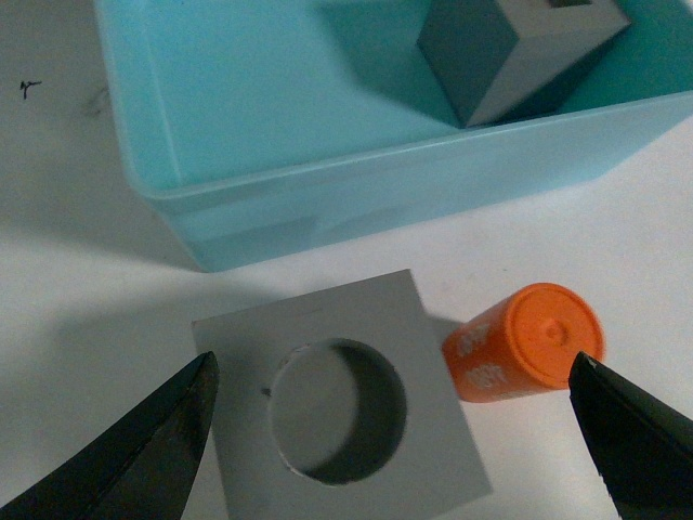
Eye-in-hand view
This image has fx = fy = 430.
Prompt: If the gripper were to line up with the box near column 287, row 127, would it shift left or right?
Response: Left

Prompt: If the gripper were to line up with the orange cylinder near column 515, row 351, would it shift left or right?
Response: Right

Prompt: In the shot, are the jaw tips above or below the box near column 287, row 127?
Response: Below

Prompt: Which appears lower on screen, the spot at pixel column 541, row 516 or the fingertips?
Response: The spot at pixel column 541, row 516

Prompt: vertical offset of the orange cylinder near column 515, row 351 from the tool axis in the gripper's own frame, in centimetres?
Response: Down: 4.9cm

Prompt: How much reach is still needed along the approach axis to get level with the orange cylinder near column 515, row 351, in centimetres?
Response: 5.8cm

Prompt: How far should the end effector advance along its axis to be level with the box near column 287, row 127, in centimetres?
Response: 22.8cm

